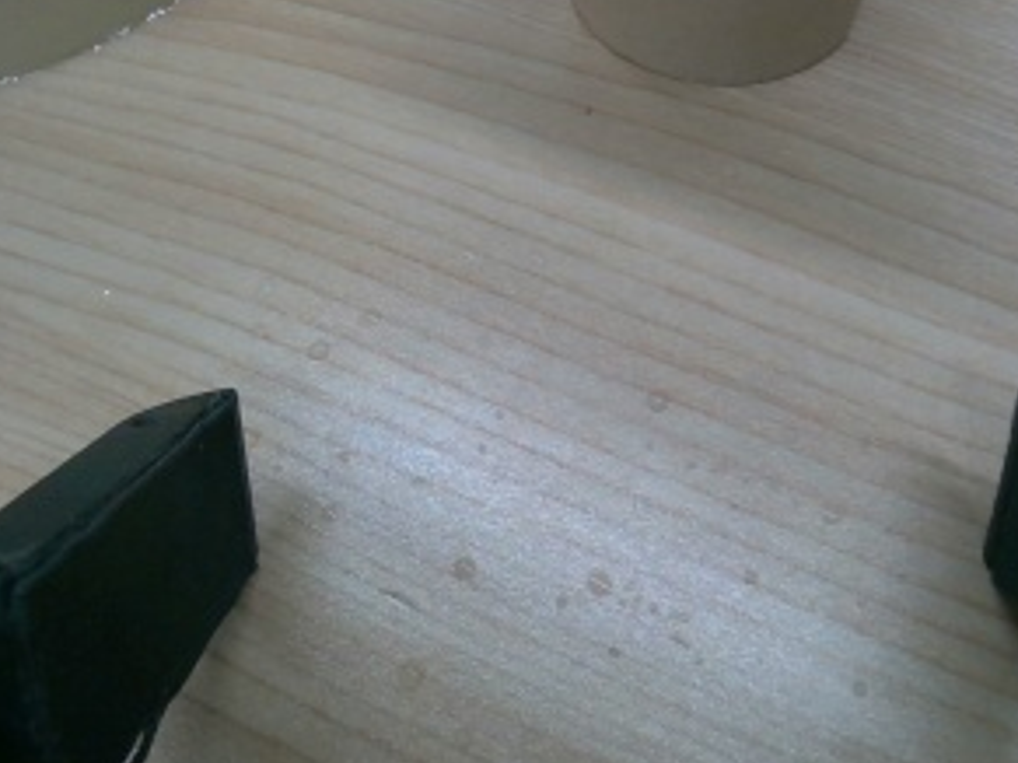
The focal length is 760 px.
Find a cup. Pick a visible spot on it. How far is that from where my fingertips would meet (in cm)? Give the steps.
Where the fingertips would meet: at (610, 411), depth ≈ 11.2 cm
Cup: at (725, 15), depth ≈ 12.1 cm
Ahead = object depth − fingertip depth = 12.1 − 11.2 = 0.9 cm
Right of the fingertips ≈ 1.9 cm
Down from the fingertips ≈ -6.3 cm
Total distance = √(ahead² + right² + down²) = √(0.9² + 1.9² + (-6.3)²) = 6.6 cm
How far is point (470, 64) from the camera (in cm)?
13.7
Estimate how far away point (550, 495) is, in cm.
10.1
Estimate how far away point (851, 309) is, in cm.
11.4
